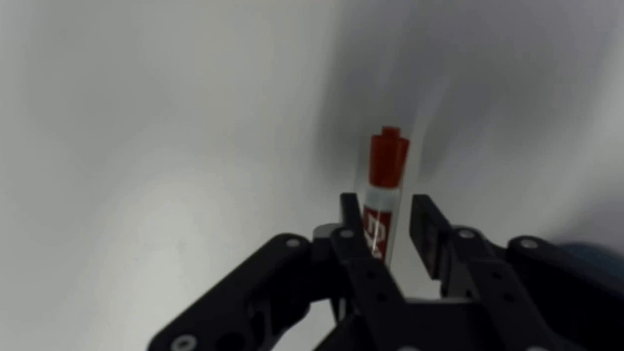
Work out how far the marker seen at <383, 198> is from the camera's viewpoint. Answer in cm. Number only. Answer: 17.9
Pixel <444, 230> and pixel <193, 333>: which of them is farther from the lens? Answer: pixel <444, 230>
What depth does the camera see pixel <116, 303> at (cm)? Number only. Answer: 19.6
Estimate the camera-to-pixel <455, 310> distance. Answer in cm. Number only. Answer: 9.2
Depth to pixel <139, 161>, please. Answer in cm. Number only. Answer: 18.1
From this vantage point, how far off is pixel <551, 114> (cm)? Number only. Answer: 19.2
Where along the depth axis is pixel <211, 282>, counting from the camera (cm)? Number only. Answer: 19.8
